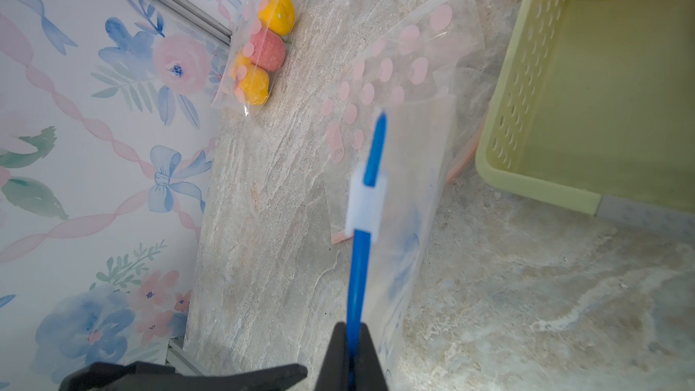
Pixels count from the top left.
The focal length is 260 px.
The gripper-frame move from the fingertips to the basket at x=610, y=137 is 19.5cm right, 3.3cm up and 13.3cm forward.
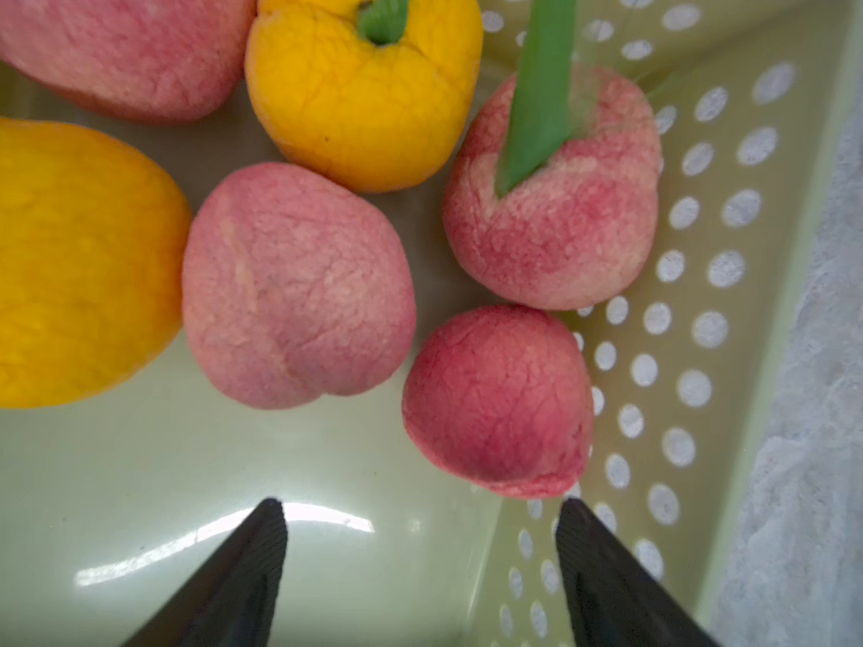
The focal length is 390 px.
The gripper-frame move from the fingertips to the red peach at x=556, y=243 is 3.2cm right, 5.5cm up and 3.2cm forward.
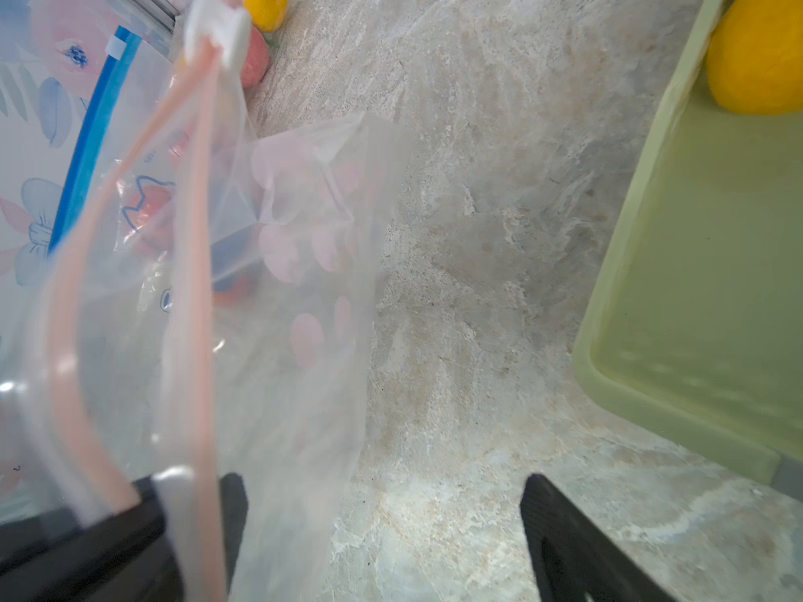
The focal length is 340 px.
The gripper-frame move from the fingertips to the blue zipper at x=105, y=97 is 21.9cm left, 10.3cm up and 23.4cm forward.
